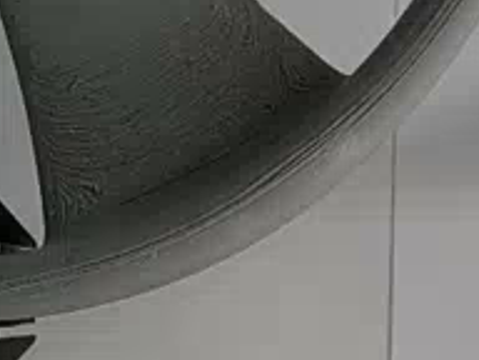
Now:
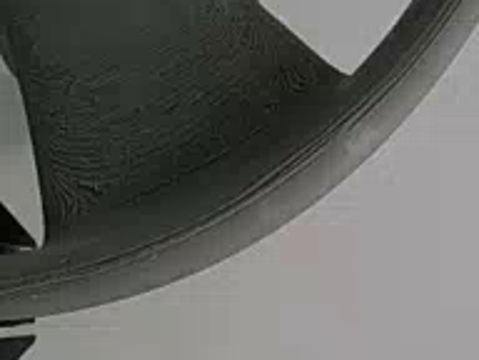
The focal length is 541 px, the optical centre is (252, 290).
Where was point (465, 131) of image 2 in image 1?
out of view
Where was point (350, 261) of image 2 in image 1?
out of view
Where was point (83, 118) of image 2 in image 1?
moved
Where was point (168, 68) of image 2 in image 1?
moved
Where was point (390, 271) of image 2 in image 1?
out of view
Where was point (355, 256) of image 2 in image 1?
out of view
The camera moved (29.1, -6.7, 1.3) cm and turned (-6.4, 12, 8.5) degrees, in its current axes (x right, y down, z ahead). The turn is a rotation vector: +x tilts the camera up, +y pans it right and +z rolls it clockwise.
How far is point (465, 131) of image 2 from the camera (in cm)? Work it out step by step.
In image 1: out of view, so can't triangulate
Depth by eye ≈ 35.5 cm
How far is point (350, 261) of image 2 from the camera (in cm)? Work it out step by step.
In image 1: out of view, so can't triangulate
Depth by eye ≈ 35.7 cm
